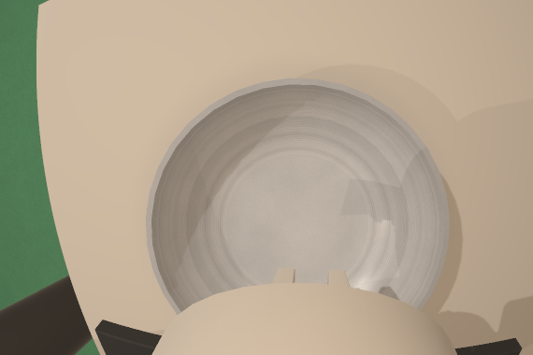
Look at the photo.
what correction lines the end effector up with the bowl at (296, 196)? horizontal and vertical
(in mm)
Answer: 9 millimetres left; 12 millimetres up
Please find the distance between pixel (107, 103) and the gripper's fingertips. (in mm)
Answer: about 157 millimetres
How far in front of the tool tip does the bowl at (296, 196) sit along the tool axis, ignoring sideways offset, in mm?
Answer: about 60 millimetres
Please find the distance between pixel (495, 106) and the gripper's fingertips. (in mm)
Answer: about 163 millimetres
